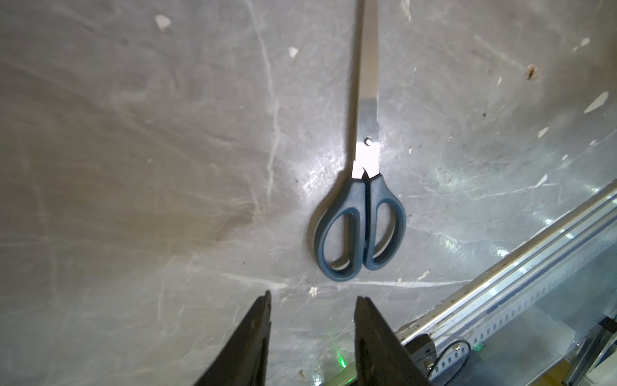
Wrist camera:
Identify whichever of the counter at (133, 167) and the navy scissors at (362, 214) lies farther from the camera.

the navy scissors

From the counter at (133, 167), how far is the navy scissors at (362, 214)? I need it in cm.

11.9 centimetres

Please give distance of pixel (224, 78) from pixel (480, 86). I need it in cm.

15.2 centimetres

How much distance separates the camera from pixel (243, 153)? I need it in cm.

10.5 centimetres

